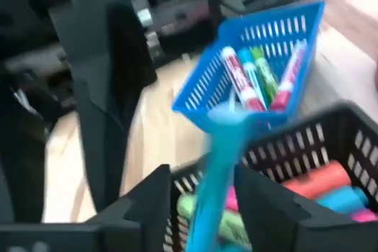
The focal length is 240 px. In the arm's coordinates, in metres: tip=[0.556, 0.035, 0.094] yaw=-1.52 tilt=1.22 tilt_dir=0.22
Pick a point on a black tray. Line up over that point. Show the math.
Black tray: pixel (352, 120)
Going straight down, the gripper lands at: (216, 193)
Gap right in the image: about 0.086 m
Gap up in the image: about 0.043 m
Image right, in the arm's axes = (cos(yaw), sin(yaw)) = (cos(-1.52), sin(-1.52)) = (0.051, -0.999)
Image up, in the arm's axes = (-sin(yaw), cos(yaw)) = (0.999, 0.051)
Move = gap right * image right + gap up * image up = 0.086 * (0.051, -0.999) + 0.043 * (0.999, 0.051) = (0.047, -0.084) m
Target = tip + move = (0.556, 0.035) + (0.047, -0.084) = (0.603, -0.049) m
Length of the move = sqrt(0.047^2 + (-0.084)^2) = 0.096 m
Lined up before the move (within 0.02 m)? 0.096 >= 0.02, so no
